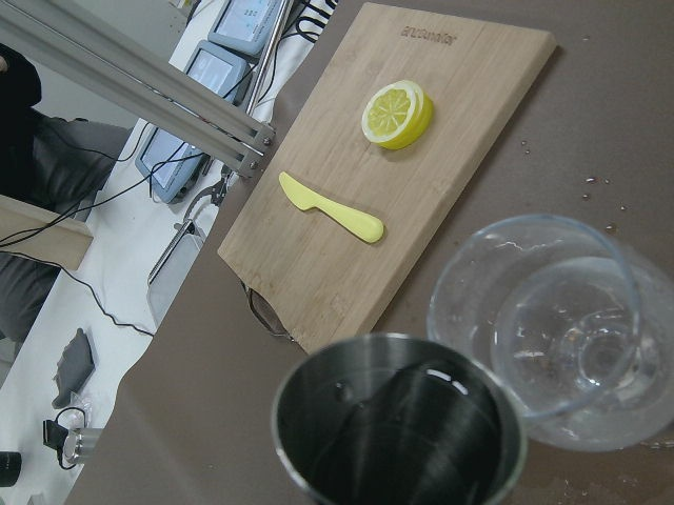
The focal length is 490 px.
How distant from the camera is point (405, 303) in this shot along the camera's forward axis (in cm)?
40.8

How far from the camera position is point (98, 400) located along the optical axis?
2.963 ft

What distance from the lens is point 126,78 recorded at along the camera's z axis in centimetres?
47.3

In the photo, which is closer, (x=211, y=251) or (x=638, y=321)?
(x=638, y=321)

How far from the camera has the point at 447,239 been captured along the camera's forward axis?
400 mm

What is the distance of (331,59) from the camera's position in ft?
1.823

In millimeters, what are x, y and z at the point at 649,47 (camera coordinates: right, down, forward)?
(216, -144, 338)

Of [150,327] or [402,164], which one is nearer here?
[402,164]

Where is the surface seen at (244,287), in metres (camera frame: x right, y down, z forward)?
(-0.102, 0.036, 0.538)

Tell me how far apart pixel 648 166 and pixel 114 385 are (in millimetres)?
875

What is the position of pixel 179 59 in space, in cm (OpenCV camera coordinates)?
(-35.5, -44.1, 110.1)

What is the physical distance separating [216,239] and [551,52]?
1.366 feet

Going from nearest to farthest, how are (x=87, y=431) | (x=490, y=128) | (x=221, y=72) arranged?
(x=490, y=128), (x=87, y=431), (x=221, y=72)

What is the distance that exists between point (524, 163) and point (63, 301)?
110.9 cm

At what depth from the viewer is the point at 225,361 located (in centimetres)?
53.4

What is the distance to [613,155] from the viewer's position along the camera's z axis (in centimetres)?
33.4

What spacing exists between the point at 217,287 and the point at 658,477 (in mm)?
456

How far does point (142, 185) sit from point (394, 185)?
2.560 feet

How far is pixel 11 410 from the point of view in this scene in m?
1.163

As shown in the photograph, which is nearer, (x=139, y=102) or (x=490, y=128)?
(x=490, y=128)

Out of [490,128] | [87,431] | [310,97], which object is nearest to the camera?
[490,128]

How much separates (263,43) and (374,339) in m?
0.775

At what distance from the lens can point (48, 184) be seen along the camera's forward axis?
1.303m
